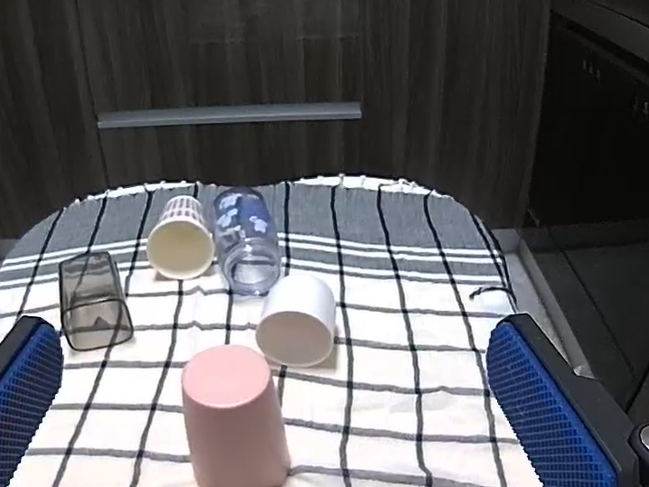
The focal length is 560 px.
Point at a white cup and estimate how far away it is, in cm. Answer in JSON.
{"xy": [298, 321], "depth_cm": 45.8}
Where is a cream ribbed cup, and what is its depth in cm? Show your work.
Position in the image: (181, 239)
Opposite edges: (147, 251), (209, 228)
Size in pixels = sqrt((209 - 147)^2 + (251 - 228)^2) = 66 px
True size: about 7.4 cm
Distance = focal length * true size / size in pixels = 560 * 7.4 / 66 = 62.8 cm
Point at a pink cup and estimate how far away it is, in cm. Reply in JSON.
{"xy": [235, 436], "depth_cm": 32.4}
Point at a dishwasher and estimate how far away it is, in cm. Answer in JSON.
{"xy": [628, 125], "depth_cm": 75.7}
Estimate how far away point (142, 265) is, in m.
0.630
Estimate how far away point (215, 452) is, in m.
0.331
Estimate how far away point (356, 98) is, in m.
1.178
